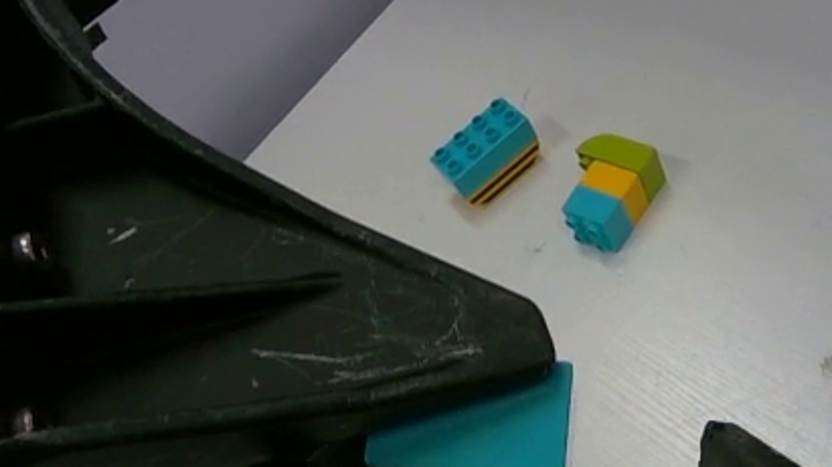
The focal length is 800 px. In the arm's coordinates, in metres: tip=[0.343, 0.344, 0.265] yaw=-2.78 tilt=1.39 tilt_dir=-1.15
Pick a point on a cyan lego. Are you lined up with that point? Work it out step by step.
Cyan lego: at (509, 437)
Going straight down, the gripper lands at: (531, 439)
Error right in the picture: about 0.005 m (as if seen from straight overhead; perspective puts the point's pixel left of the landing spot)
Error up in the picture: about -0.009 m
Picture right, in the arm's axes = (cos(yaw), sin(yaw)) = (cos(-2.78), sin(-2.78)) = (-0.935, -0.354)
Picture up, in the arm's axes = (-sin(yaw), cos(yaw)) = (0.354, -0.935)
Move = error right * picture right + error up * picture up = 0.005 * (-0.935, -0.354) + (-0.009) * (0.354, -0.935) = (-0.008, 0.007) m
Target = tip + move = (0.343, 0.344) + (-0.008, 0.007) = (0.335, 0.351) m
Distance to move = sqrt((-0.008)^2 + 0.007^2) = 0.011 m
Lined up (within 0.02 m)? 0.011 < 0.02, so yes
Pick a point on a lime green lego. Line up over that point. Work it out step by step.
Lime green lego: at (616, 150)
Going straight down, the gripper lands at: (531, 439)
Error right in the picture: about -0.027 m (as if seen from straight overhead; perspective puts the point's pixel right of the landing spot)
Error up in the picture: about 0.274 m
Picture right, in the arm's axes = (cos(yaw), sin(yaw)) = (cos(-2.78), sin(-2.78)) = (-0.935, -0.354)
Picture up, in the arm's axes = (-sin(yaw), cos(yaw)) = (0.354, -0.935)
Move = error right * picture right + error up * picture up = -0.027 * (-0.935, -0.354) + 0.274 * (0.354, -0.935) = (0.122, -0.247) m
Target = tip + move = (0.343, 0.344) + (0.122, -0.247) = (0.465, 0.097) m
Distance to move = sqrt(0.122^2 + (-0.247)^2) = 0.275 m
Lined up before the move (within 0.02 m)? 0.275 >= 0.02, so no
